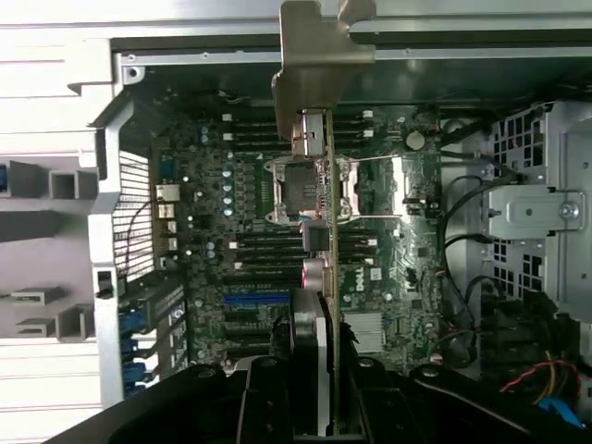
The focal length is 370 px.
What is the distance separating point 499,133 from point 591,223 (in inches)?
5.11

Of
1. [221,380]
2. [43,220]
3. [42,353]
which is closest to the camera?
[221,380]

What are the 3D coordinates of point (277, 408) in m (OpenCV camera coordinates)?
(-0.004, 0.042, 0.083)

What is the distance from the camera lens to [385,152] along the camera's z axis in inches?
15.57

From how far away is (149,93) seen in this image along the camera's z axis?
0.29 meters

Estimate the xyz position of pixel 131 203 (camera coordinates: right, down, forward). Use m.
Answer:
(-0.135, -0.018, 0.299)

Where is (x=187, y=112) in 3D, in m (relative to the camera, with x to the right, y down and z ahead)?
(-0.116, -0.122, 0.389)

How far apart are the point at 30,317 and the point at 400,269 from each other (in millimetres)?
425

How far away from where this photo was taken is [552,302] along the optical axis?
0.32 meters

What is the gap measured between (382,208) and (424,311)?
0.12 m

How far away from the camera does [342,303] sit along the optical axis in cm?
40.4

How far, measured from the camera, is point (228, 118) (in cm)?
37.9

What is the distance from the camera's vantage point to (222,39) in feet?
0.80

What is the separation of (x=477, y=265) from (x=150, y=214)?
1.189 feet

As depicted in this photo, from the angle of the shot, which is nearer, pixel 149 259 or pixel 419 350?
pixel 149 259

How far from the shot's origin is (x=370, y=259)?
15.46 inches

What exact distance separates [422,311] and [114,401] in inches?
12.24

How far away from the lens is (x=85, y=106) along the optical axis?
9.79 inches

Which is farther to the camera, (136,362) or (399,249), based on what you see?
(399,249)

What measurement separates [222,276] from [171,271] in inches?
2.12

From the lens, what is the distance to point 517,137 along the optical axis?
0.36 meters

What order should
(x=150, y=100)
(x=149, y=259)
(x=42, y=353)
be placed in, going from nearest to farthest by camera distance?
(x=150, y=100) < (x=149, y=259) < (x=42, y=353)

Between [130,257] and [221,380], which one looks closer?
[221,380]
